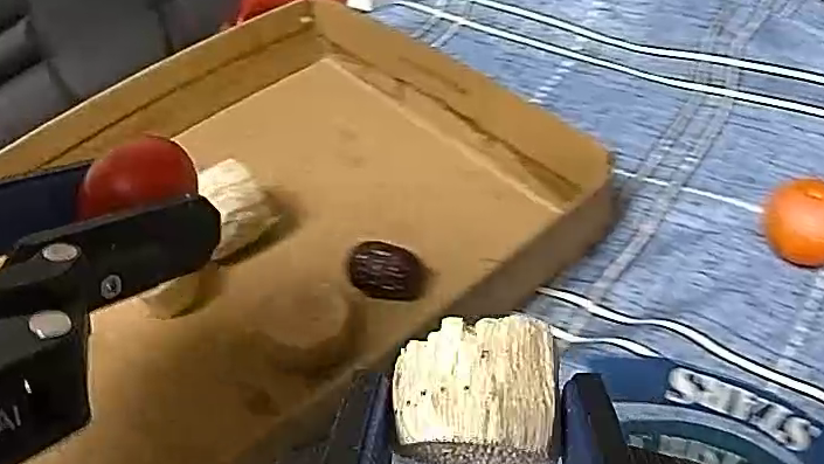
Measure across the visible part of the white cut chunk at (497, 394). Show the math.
Actual span ≈ 2.7 cm
Edges: (390, 394), (556, 394)
Span in pixels = 556 - 390 = 166 px
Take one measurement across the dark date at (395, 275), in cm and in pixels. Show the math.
Actual span ≈ 2.9 cm
Edges: (347, 259), (425, 285)
Span in pixels = sqrt((425 - 347)^2 + (285 - 259)^2) = 82 px
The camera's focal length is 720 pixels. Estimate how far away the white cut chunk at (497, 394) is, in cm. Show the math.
Depth = focal length * actual span / span in pixels = 720 * 2.7 / 166 = 11.7 cm
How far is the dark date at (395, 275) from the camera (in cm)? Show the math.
Depth = focal length * actual span / span in pixels = 720 * 2.9 / 82 = 25.5 cm
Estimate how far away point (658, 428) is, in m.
0.208
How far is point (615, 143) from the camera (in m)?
0.311
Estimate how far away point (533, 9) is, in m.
0.377
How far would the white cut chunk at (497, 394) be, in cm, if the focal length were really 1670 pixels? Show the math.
Depth = focal length * actual span / span in pixels = 1670 * 2.7 / 166 = 27.2 cm
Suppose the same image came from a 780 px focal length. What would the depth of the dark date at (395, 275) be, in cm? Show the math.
Depth = focal length * actual span / span in pixels = 780 * 2.9 / 82 = 27.6 cm
